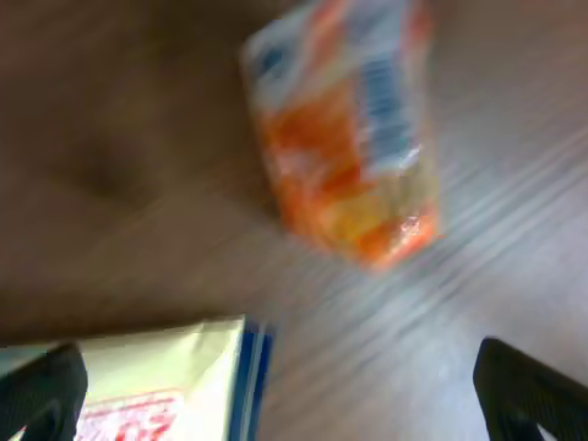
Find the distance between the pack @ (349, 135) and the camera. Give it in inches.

Around 4.2 in.

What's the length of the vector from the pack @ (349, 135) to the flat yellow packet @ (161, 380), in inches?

About 3.8 in apart.

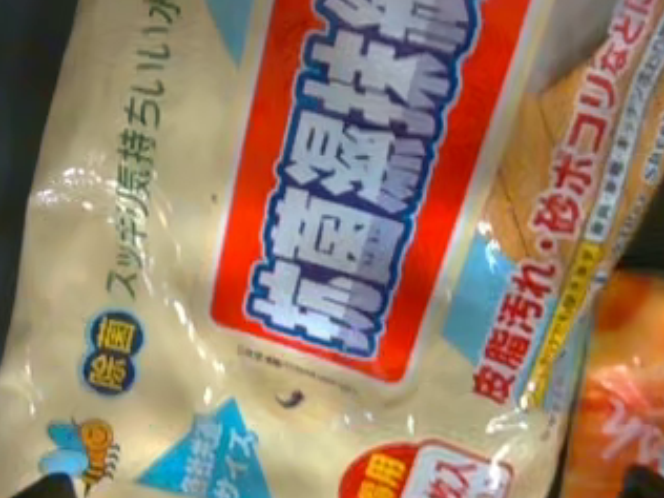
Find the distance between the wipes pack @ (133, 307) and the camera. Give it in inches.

Around 5.6 in.

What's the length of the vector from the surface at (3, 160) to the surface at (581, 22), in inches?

About 5.0 in apart.

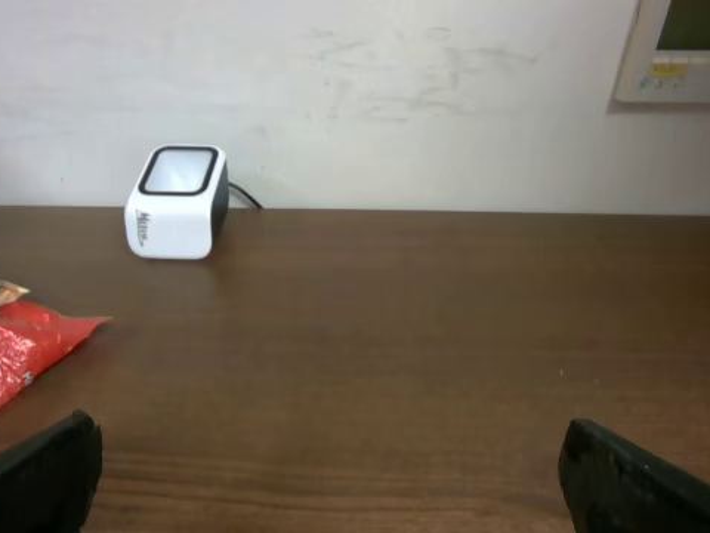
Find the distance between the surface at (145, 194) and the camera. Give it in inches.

Around 18.9 in.

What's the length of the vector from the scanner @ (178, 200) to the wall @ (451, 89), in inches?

About 13.3 in apart.

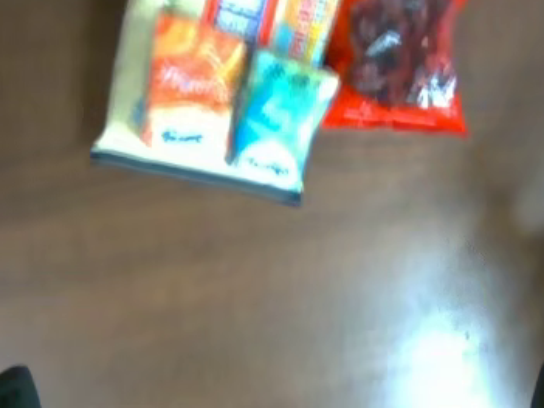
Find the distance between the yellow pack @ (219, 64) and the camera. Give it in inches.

Around 11.5 in.

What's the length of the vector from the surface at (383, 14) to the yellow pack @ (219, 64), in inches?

About 4.5 in apart.

